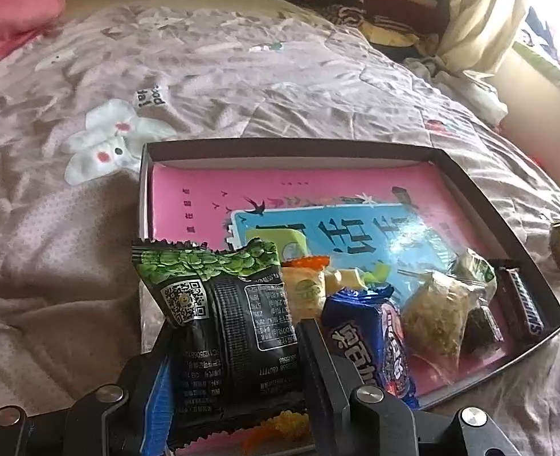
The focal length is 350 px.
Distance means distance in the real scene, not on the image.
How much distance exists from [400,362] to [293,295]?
2.61 inches

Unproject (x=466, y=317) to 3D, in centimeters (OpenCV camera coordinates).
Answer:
(12.1, 5.6, 19.8)

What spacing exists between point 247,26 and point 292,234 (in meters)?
0.709

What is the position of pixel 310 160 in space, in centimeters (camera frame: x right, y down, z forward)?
(2.8, -6.0, 31.4)

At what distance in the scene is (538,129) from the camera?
1.366 meters

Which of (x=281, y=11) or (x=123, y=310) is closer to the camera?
(x=123, y=310)

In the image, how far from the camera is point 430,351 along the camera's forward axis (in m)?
0.190

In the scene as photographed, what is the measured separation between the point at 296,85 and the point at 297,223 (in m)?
0.330

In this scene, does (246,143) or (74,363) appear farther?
(246,143)

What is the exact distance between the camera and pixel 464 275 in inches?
9.07

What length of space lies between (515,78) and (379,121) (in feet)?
5.271

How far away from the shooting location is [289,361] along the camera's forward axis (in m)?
0.102

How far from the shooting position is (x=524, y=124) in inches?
56.41

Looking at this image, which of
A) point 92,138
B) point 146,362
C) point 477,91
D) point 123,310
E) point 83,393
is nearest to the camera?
point 146,362

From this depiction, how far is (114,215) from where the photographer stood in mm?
221

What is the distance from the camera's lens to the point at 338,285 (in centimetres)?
19.0

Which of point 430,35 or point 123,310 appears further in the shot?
point 430,35

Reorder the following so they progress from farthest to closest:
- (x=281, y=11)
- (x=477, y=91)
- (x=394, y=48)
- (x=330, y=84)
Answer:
(x=394, y=48) → (x=477, y=91) → (x=281, y=11) → (x=330, y=84)

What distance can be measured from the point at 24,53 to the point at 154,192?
0.527 meters

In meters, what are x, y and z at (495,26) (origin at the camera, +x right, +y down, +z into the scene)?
(1.076, -0.968, 1.267)

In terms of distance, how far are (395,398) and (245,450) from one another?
9.3 cm

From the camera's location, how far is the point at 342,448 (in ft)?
0.209

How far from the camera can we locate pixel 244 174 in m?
0.291
